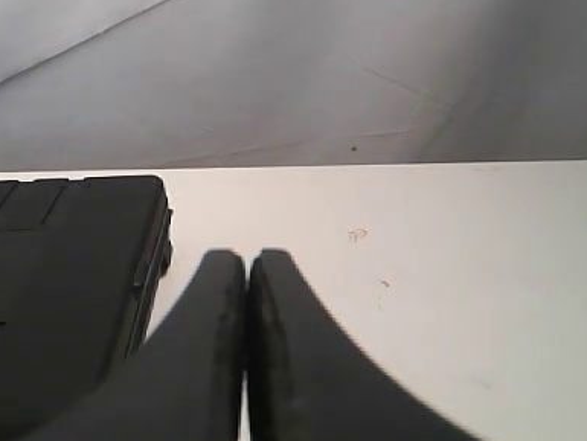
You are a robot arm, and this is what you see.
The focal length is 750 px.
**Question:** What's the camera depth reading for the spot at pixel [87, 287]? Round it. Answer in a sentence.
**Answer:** It's about 0.44 m away.

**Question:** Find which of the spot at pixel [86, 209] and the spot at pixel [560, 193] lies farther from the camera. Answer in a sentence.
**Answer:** The spot at pixel [560, 193] is farther.

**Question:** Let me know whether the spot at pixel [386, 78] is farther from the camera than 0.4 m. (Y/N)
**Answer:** Y

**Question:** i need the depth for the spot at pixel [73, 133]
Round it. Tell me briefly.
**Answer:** About 0.98 m.

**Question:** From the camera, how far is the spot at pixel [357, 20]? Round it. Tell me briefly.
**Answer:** Roughly 0.92 m from the viewpoint.

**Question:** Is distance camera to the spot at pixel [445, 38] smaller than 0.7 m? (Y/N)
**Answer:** N

